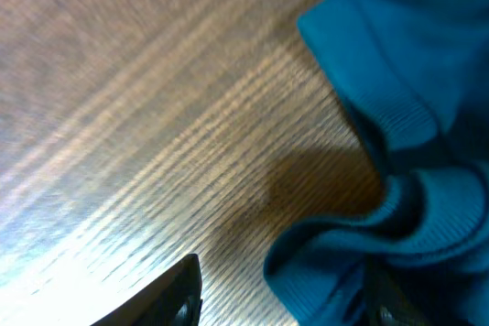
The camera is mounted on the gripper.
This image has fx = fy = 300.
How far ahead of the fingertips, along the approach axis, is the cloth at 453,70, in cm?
Roughly 3.7cm ahead of the tips.
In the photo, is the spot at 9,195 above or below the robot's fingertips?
In the photo, the spot at 9,195 is above the robot's fingertips.
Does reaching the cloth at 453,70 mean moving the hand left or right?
I'm going with right.
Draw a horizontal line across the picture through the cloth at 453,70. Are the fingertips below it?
Yes.
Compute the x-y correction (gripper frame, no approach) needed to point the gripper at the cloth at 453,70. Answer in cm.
It's 5.8cm to the right and 5.7cm up.
